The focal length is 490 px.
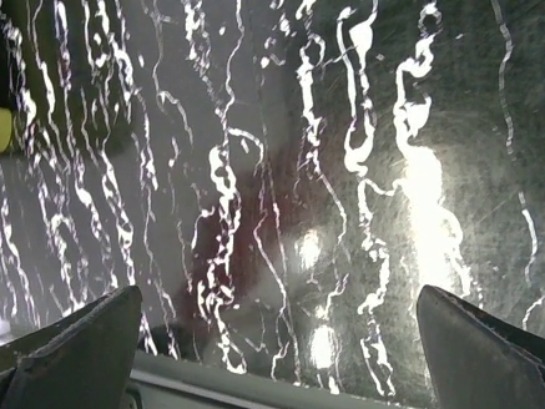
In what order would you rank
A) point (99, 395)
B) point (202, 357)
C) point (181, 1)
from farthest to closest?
1. point (202, 357)
2. point (181, 1)
3. point (99, 395)

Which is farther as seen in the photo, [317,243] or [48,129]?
[48,129]

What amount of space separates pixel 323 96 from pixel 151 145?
193 mm

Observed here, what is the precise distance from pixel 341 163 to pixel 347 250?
0.061 metres

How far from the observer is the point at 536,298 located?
27.1 cm

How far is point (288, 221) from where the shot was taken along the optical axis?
375 mm

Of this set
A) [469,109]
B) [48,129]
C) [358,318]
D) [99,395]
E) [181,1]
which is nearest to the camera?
[99,395]

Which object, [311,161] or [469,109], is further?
[311,161]

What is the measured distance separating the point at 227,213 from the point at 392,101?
0.560 ft

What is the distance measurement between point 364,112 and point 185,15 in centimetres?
18.2

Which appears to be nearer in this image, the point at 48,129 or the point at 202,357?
the point at 202,357

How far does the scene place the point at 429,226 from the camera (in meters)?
0.305

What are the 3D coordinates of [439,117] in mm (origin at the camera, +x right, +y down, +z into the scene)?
(99, -51, 291)

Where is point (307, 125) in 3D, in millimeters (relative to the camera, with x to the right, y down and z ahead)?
(25, -56, 350)

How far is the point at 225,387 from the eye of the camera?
0.460 metres

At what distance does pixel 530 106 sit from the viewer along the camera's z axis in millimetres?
259

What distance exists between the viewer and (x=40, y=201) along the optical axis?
2.019 ft

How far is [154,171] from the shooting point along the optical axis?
1.527ft

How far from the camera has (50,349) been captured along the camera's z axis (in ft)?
0.309

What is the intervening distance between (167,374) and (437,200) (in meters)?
0.356

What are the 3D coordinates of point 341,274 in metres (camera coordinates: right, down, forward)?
(0.050, 0.052, 0.353)

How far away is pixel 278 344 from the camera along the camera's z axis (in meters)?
0.404

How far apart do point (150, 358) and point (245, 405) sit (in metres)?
0.139
